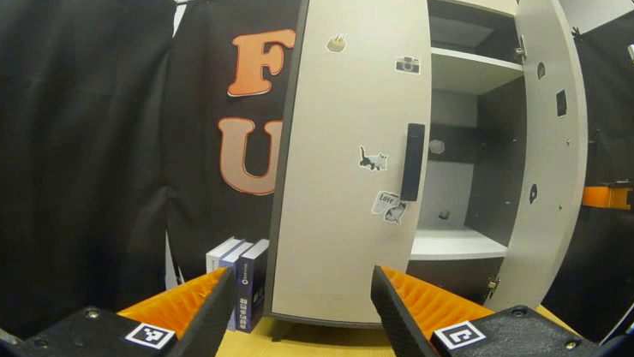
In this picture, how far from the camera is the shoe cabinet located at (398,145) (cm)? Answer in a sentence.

Seen from the camera, the shoe cabinet located at (398,145) lies at a depth of 47.3 cm.

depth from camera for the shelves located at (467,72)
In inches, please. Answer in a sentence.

From where the picture was taken, the shelves located at (467,72) is about 20.6 in away.

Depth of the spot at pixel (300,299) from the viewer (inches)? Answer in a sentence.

The range from the camera to the spot at pixel (300,299) is 21.2 in.

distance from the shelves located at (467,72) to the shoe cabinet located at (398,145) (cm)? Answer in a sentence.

The shelves located at (467,72) and the shoe cabinet located at (398,145) are 29.3 cm apart.

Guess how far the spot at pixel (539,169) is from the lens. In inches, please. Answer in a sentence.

The spot at pixel (539,169) has a depth from the camera of 16.0 in.

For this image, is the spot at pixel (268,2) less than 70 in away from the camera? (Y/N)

Y

